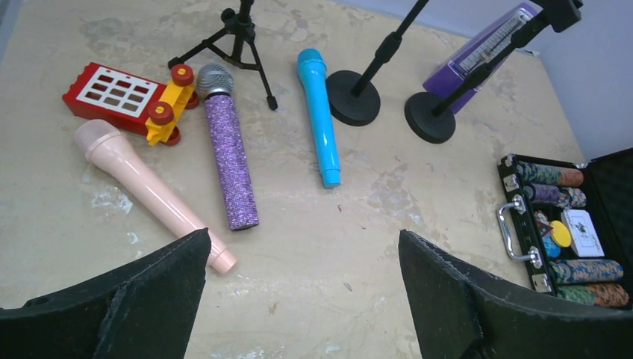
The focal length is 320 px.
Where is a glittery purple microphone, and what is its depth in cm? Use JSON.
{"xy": [214, 76], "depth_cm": 43.6}
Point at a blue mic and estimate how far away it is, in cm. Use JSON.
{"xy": [310, 63], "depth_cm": 51.2}
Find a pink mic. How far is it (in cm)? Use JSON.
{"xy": [104, 145], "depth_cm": 35.2}
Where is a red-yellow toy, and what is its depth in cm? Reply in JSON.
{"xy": [139, 104], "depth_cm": 38.6}
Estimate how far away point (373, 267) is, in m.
0.463
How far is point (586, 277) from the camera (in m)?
0.551
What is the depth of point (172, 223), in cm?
36.5
